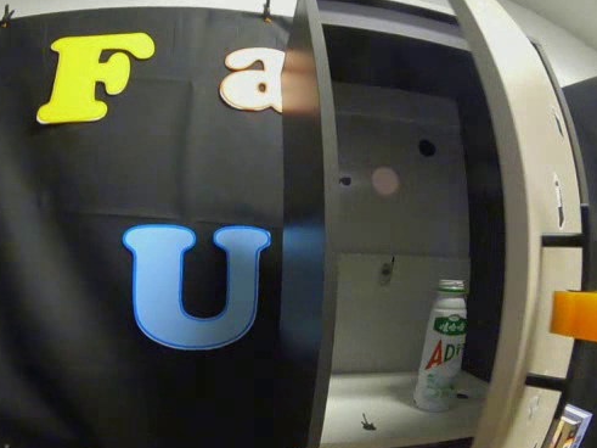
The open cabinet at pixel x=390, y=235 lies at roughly 72.8 cm from the camera.
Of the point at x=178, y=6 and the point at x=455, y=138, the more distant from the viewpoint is the point at x=178, y=6.
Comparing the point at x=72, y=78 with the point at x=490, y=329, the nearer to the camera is the point at x=490, y=329.
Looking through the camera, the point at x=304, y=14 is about 45.4 cm away.
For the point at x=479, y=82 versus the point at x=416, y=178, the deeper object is the point at x=416, y=178.
